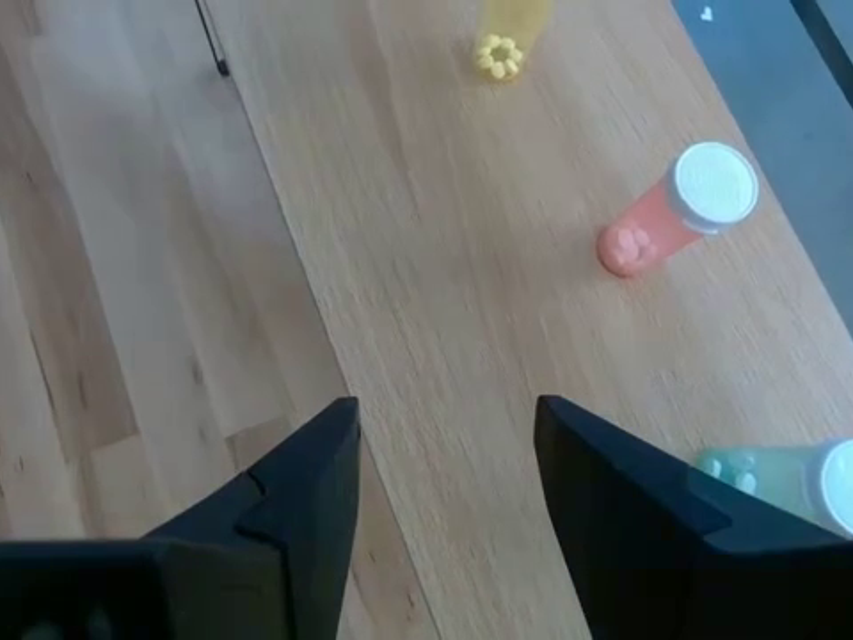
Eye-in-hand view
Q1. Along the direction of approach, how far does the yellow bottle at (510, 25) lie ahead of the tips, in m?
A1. Looks like 0.152 meters.

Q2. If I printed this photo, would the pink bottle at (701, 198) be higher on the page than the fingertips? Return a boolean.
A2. True.

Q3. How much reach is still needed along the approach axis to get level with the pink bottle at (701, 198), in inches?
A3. It's 3.0 inches.

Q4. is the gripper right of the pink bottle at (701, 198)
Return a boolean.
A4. False

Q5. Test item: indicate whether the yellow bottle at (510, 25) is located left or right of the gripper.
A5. Right, as far as I can tell.

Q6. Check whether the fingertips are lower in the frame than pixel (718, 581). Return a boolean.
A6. False.

